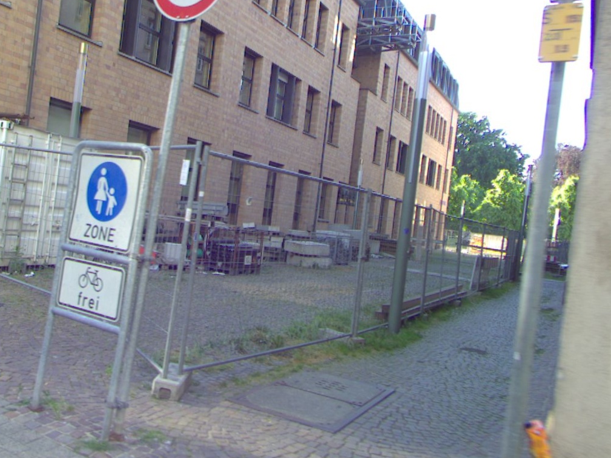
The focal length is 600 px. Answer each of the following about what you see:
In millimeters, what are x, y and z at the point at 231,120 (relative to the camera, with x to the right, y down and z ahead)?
(-2733, -3797, 21599)

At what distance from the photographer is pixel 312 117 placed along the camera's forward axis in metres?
29.0

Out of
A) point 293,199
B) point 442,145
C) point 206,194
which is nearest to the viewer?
point 206,194

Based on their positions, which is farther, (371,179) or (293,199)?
(371,179)

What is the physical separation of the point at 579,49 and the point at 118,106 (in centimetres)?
1526

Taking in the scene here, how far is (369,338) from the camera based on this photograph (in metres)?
8.42

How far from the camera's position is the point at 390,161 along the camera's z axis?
1630 inches

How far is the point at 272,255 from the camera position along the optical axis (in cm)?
1890

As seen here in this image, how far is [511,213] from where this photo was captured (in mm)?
81076

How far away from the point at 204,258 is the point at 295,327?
5.75m

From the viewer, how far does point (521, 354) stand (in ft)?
30.3

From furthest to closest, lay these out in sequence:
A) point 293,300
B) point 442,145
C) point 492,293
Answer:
point 442,145 > point 492,293 > point 293,300

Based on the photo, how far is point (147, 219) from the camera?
3.59 metres

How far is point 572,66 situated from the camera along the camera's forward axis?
231 cm

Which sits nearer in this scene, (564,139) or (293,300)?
(564,139)

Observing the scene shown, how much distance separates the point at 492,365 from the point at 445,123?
48.8m

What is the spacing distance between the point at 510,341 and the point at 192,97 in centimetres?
1278

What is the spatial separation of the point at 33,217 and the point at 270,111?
52.5ft

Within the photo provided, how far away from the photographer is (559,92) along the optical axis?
7.67ft

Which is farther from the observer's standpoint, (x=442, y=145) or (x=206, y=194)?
(x=442, y=145)

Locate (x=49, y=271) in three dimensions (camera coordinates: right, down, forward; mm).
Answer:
(-4335, 707, 9605)

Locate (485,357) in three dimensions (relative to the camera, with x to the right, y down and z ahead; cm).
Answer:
(236, 167, 859)

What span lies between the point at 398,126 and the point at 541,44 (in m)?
39.8
